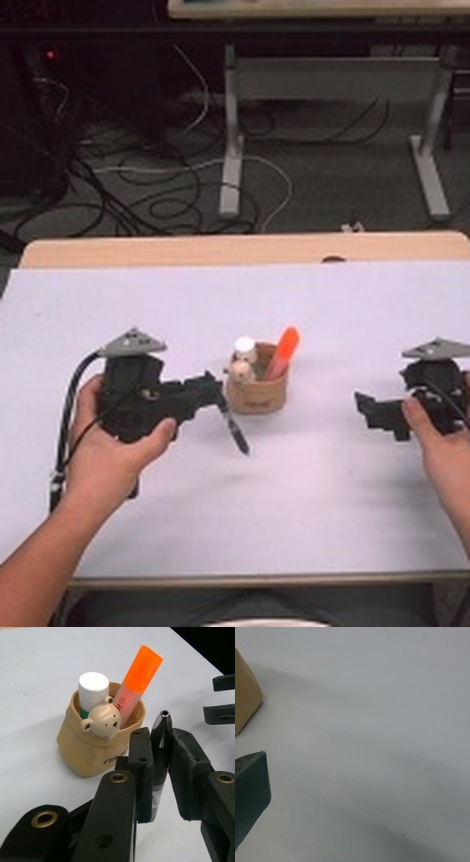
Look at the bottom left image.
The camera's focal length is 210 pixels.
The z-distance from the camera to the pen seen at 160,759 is 114 millimetres.
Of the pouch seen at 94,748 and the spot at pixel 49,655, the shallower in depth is the pouch seen at 94,748.
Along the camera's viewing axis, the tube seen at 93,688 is 177 millimetres out.
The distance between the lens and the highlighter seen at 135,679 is 207 millimetres.
